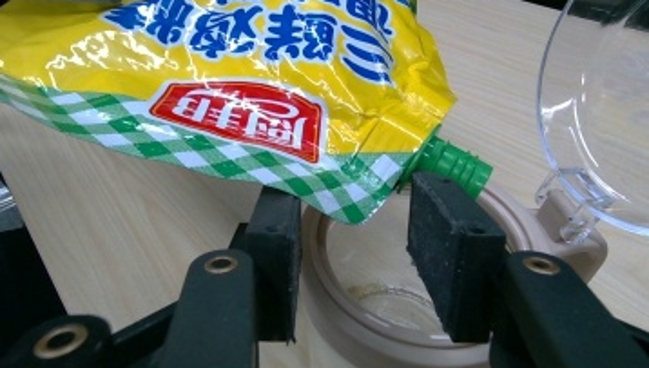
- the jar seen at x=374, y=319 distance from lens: 11 cm.
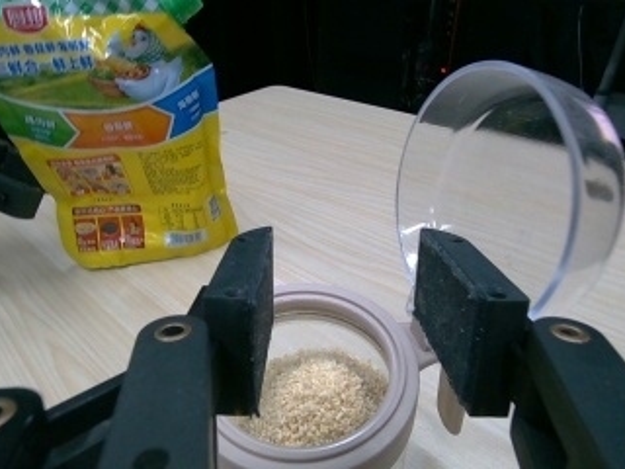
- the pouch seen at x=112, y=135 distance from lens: 28 cm.
